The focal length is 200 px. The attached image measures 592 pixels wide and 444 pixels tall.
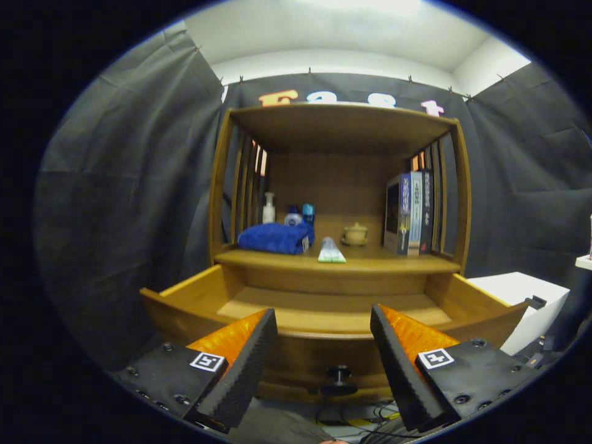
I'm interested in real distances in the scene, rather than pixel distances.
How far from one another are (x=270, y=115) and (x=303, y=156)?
0.333 m

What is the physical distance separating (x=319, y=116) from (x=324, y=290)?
50.5 centimetres

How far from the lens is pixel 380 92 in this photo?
3.784ft

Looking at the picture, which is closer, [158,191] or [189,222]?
[158,191]

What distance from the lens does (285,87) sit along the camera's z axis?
1.268 metres

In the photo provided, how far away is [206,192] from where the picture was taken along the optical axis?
1.182 meters

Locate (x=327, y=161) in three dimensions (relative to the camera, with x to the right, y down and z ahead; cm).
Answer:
(11.6, -26.6, 73.9)

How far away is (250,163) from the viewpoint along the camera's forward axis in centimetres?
61.0

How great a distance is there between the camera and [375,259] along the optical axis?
17.75 inches

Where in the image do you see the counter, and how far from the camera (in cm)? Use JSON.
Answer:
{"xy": [331, 264], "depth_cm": 41.8}

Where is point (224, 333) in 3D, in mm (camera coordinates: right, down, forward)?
(-47, 76, 101)

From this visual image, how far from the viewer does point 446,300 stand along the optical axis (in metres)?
0.317

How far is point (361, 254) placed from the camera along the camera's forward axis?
0.514 meters

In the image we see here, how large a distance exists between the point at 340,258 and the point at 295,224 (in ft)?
0.981

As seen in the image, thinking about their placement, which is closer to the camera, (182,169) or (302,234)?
(302,234)

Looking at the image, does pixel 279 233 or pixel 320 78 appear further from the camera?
pixel 320 78

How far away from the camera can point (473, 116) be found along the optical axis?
93.6 cm

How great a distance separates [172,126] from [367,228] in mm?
1168
